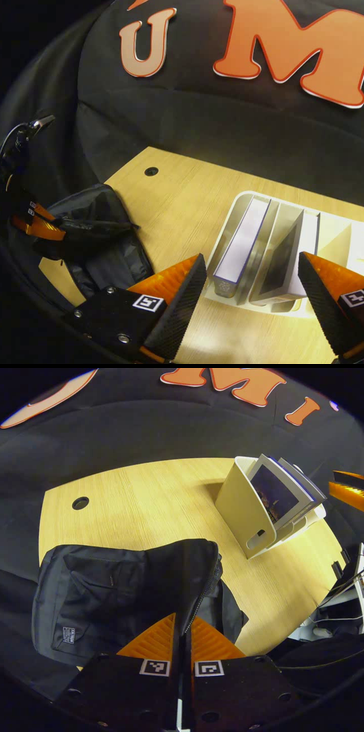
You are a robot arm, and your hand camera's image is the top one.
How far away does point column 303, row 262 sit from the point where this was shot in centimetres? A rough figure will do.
11
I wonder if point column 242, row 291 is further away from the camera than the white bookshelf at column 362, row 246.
yes
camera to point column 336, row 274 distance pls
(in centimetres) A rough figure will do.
7
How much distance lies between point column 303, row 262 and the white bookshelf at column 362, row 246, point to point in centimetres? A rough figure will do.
26
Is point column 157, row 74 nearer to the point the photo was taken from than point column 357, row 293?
no
